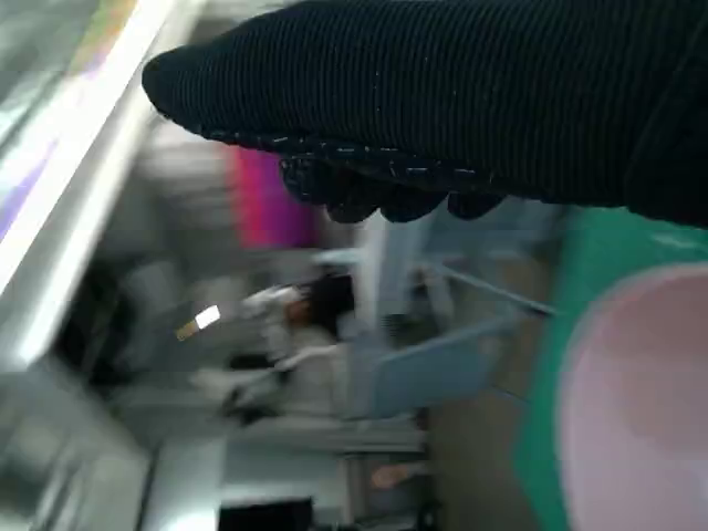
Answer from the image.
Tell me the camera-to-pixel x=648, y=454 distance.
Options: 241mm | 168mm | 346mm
241mm
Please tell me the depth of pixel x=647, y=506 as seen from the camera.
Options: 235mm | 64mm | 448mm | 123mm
235mm
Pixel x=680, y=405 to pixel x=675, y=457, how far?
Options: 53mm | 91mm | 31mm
31mm
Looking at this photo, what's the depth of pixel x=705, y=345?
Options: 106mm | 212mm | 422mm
212mm
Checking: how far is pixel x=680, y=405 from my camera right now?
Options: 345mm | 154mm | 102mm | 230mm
230mm
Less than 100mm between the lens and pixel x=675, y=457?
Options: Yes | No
No
